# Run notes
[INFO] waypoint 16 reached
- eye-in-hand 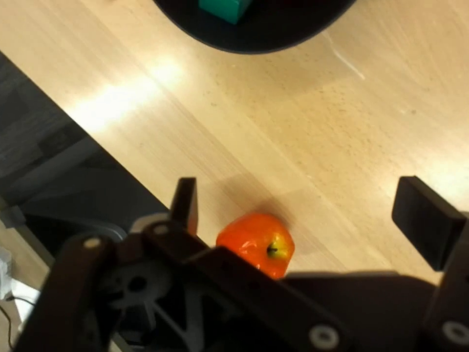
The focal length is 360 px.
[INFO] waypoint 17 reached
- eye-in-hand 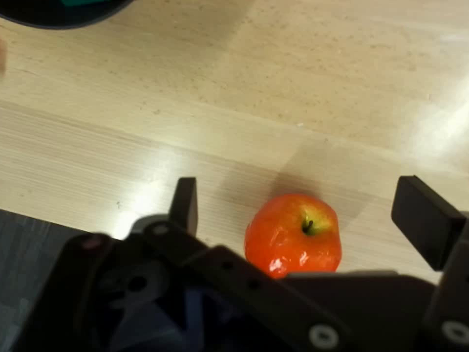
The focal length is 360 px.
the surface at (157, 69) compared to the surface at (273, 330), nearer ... The surface at (273, 330).
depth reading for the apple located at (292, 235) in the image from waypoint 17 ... 26.1 cm.
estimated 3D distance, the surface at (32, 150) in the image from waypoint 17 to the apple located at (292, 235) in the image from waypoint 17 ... 25.1 cm.
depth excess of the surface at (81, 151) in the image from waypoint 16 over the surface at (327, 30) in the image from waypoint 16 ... 97.7 cm.
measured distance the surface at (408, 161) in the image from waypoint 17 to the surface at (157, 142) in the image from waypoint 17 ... 20.9 cm.
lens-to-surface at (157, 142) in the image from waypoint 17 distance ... 31.2 cm.
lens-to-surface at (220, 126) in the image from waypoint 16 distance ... 35.9 cm.
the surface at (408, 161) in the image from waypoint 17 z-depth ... 28.8 cm.
